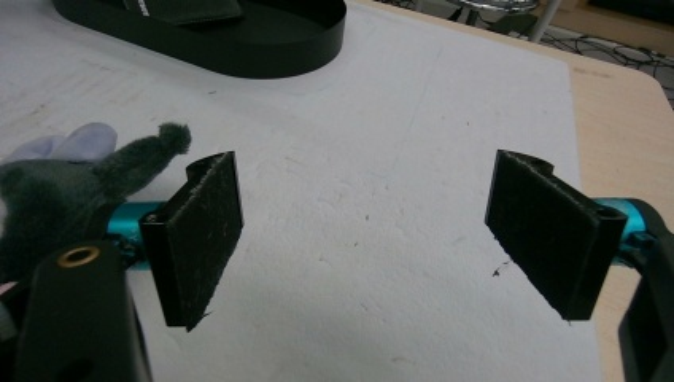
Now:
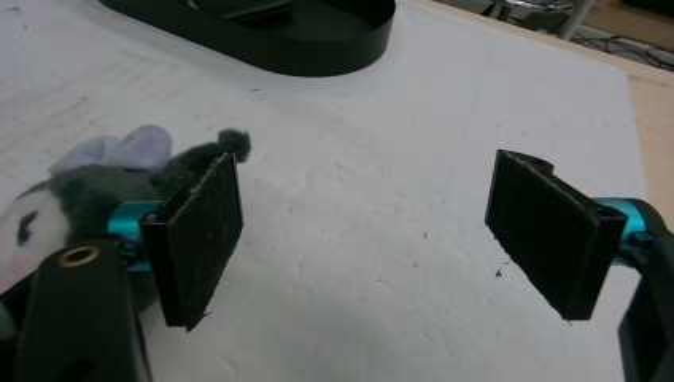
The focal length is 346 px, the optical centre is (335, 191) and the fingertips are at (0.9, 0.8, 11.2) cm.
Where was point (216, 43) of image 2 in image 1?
[176, 51]
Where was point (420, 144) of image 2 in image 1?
[367, 135]
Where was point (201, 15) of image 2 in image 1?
[158, 24]
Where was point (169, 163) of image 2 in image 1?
[110, 155]
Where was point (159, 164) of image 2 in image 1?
[100, 156]
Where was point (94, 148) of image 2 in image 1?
[43, 146]
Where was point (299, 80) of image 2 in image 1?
[255, 82]
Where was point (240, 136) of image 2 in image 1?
[180, 128]
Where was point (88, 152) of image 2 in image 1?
[36, 149]
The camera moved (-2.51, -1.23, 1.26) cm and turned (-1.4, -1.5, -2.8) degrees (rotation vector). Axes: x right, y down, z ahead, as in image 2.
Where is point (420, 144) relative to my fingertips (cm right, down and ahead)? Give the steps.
Match in image 1: (367, 135)
Lens distortion: small
With the camera's turn undone = (367, 135) rotated by (1.4, 1.5, 2.8) degrees = (379, 128)
Parallax in x = 379 - 420 = -41 px
Pixels from centre = 379 - 335 = 44 px
Depth = (focal length × move right - pixels from centre × move ahead) / parallax = (346 × (-2.51) - 44 × 1.26) / (-41) = (-868.46 - 55.44) / (-41) = -923.9 / (-41) = 22.5 cm
Right of the camera = (x - centre x) × depth / focal length = (420 - 335) × 22.5 / 346 = 5.5 cm
Down from the camera = (y - centre y) × depth / focal length = (144 - 191) × 22.5 / 346 = -3.1 cm
From the fingertips = (right, down, depth) - fingertips = (5.5, -3.1, 22.5) - (0.9, 0.8, 11.2) = (4.6, -3.9, 11.3) cm
Would the fingertips close on that exact spot? no
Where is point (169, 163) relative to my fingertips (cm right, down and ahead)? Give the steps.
Match in image 1: (110, 155)
Lens distortion: small
With the camera's turn undone = (110, 155) rotated by (1.4, 1.5, 2.8) degrees = (124, 136)
Parallax in x = 124 - 169 = -45 px
Pixels from centre = 124 - 335 = -211 px
Depth = (focal length × move right - pixels from centre × move ahead) / parallax = (346 × (-2.51) - (-211) × 1.26) / (-45) = (-868.46 - (-265.86)) / (-45) = -602.6 / (-45) = 13.4 cm
Right of the camera = (x - centre x) × depth / focal length = (169 - 335) × 13.4 / 346 = -6.4 cm
Down from the camera = (y - centre y) × depth / focal length = (163 - 191) × 13.4 / 346 = -1.1 cm
From the fingertips = (right, down, depth) - fingertips = (-6.4, -1.1, 13.4) - (0.9, 0.8, 11.2) = (-7.3, -1.9, 2.2) cm
Would the fingertips close on that exact spot? no
